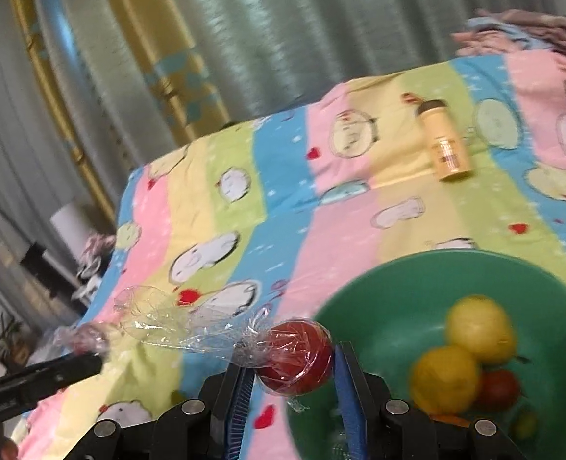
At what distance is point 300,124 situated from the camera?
61.1cm

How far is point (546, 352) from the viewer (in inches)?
5.83

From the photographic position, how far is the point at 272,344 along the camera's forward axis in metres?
0.109

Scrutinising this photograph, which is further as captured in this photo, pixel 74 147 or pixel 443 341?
pixel 74 147

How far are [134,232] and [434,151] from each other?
724 mm

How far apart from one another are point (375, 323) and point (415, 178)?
0.376 meters

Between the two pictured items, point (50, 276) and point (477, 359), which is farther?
point (50, 276)

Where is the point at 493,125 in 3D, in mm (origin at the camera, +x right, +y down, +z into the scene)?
(401, -222, 461)

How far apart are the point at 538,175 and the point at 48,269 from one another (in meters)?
1.860

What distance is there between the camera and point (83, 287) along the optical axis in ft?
2.597

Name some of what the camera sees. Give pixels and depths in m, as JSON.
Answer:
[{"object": "yellow-green fruit", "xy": [480, 329], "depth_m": 0.174}, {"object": "red fruit", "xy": [294, 357], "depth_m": 0.105}, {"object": "bowl", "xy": [364, 309], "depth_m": 0.232}, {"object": "yellow fruit", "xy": [445, 378], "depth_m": 0.152}]

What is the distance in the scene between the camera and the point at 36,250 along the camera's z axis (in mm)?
1154

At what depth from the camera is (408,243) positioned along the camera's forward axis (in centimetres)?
35.9

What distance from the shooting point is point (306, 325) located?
4.58 inches

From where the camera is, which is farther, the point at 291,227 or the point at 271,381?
the point at 291,227

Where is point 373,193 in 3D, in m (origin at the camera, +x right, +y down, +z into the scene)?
(0.161, -0.068, 0.522)

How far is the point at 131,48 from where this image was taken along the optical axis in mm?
943

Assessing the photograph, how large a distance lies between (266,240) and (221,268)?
0.305ft
